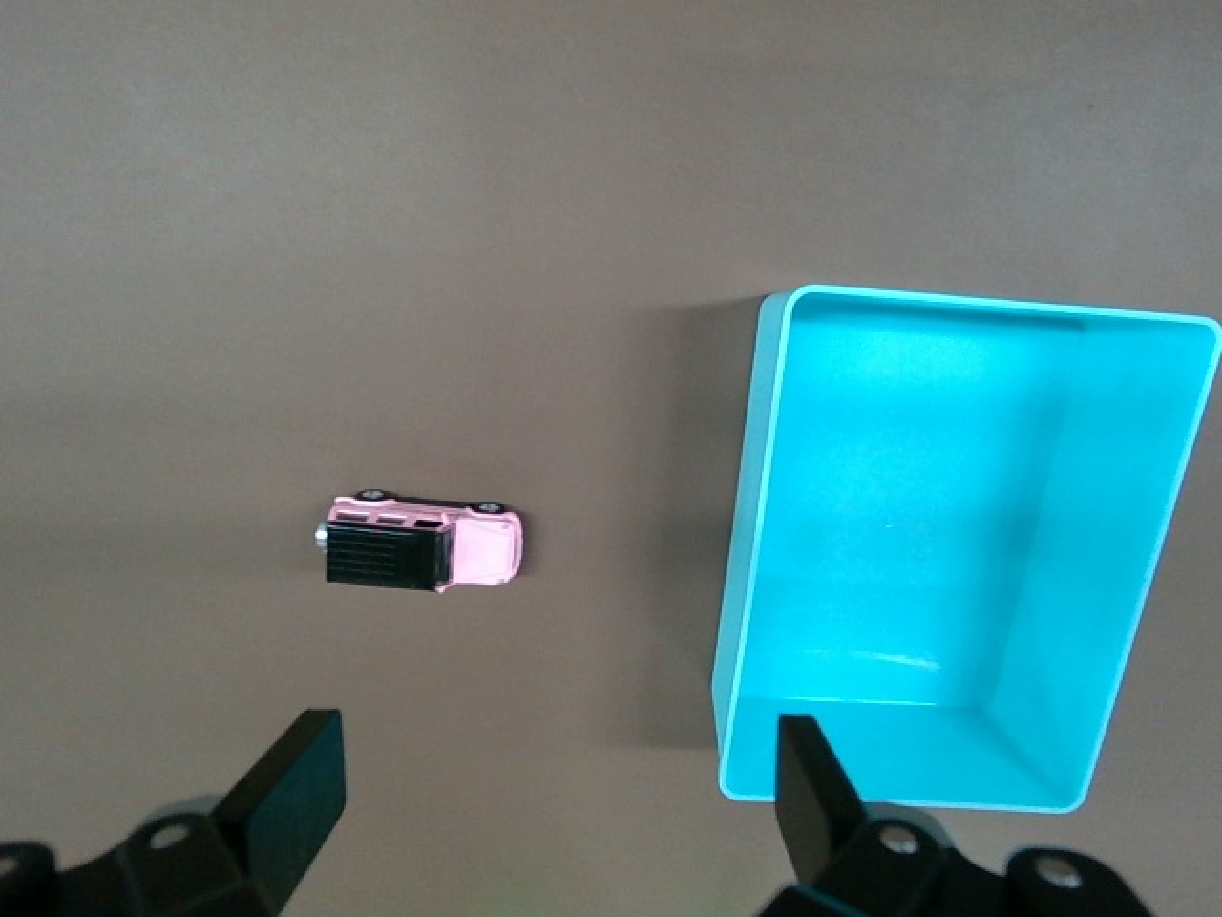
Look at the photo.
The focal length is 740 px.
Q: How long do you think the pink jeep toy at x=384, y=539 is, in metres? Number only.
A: 0.129
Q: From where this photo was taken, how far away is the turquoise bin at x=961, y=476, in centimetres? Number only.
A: 51.9
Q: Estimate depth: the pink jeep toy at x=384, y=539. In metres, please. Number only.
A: 0.456
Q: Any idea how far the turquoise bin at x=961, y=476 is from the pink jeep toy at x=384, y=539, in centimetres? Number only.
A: 39.3
